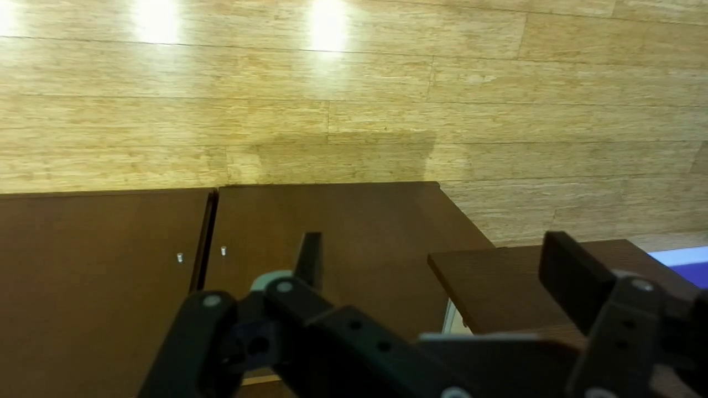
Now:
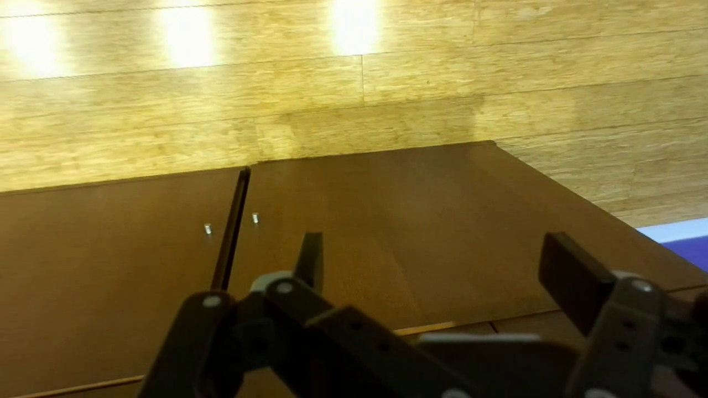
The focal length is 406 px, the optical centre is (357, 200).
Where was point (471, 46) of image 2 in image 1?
[425, 102]
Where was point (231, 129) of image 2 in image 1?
[203, 154]
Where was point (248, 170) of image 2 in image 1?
[216, 193]
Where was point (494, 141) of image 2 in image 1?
[439, 182]
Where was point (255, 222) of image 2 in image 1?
[223, 250]
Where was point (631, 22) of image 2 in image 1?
[559, 94]
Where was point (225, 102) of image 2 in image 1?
[200, 130]
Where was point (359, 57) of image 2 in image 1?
[327, 102]
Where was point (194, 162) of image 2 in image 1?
[166, 181]
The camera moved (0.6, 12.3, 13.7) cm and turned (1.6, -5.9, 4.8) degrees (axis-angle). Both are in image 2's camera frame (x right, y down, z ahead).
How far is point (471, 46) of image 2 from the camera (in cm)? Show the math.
In image 1: (425, 102)
Lens distortion: small
Without the rotation = (425, 102) rotated by (-1.6, 5.9, -4.8) degrees = (460, 105)
Disparity in y = 105 - 46 = 59 px
Pixels from centre = 105 - 200 = -95 px
Depth = (focal length * move down - pixels from centre * move ahead) / disparity = (406 * 12.3 - (-95) * 13.7) / 59 = (4993.8 - (-1301.5)) / 59 = 6295.3 / 59 = 106.7 cm
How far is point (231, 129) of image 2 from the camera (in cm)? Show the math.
In image 1: (203, 154)
Lens distortion: small
Without the rotation = (203, 154) rotated by (-1.6, 5.9, -4.8) degrees = (247, 178)
Disparity in y = 178 - 129 = 49 px
Pixels from centre = 178 - 200 = -22 px
Depth = (focal length * move down - pixels from centre * move ahead) / disparity = (406 * 12.3 - (-22) * 13.7) / 49 = (4993.8 - (-301.4)) / 49 = 5295.2 / 49 = 108.1 cm
